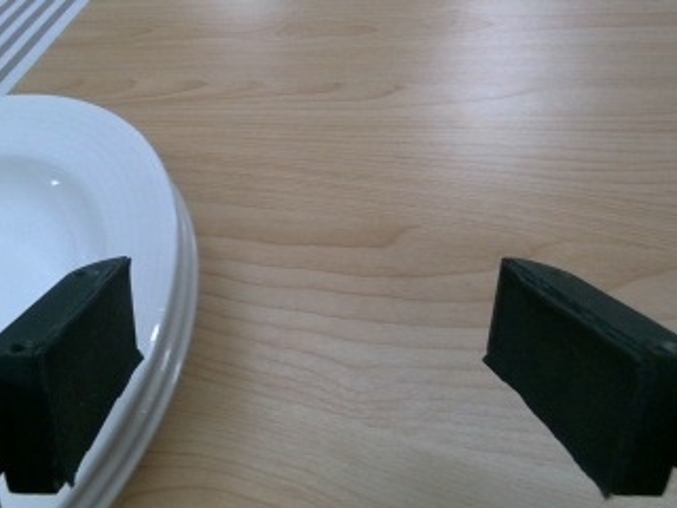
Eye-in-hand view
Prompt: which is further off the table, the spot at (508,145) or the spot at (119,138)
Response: the spot at (119,138)

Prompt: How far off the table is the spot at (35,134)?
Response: about 2.0 in

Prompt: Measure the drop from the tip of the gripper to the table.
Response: about 2.5 in

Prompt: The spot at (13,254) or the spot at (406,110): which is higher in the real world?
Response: the spot at (13,254)

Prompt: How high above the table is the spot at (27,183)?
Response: about 1.5 in

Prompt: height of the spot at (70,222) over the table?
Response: about 1.4 in

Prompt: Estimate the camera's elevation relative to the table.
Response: about 6.3 in

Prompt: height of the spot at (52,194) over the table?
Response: about 1.5 in

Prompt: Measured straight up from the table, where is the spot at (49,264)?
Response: about 1.0 in

